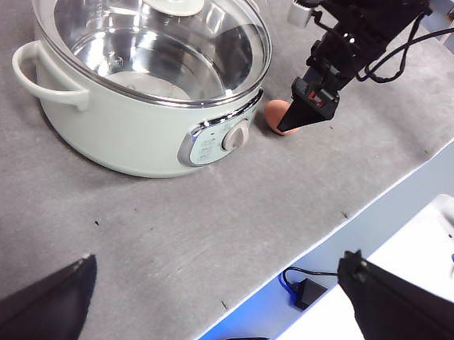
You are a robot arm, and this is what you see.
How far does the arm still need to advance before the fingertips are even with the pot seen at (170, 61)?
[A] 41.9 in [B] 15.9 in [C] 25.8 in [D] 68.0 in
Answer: [B] 15.9 in
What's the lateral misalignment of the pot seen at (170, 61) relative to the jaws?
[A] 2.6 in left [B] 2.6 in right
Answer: [A] 2.6 in left
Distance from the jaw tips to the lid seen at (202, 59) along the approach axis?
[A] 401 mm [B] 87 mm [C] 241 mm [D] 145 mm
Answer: [A] 401 mm
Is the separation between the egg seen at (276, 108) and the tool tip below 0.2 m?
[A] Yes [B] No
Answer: [B] No
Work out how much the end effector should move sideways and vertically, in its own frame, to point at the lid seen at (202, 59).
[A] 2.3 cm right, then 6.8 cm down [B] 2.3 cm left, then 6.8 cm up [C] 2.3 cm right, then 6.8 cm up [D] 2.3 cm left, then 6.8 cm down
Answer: [B] 2.3 cm left, then 6.8 cm up
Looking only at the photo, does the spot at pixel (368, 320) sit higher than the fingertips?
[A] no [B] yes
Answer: [A] no
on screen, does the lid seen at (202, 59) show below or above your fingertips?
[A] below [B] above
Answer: [B] above
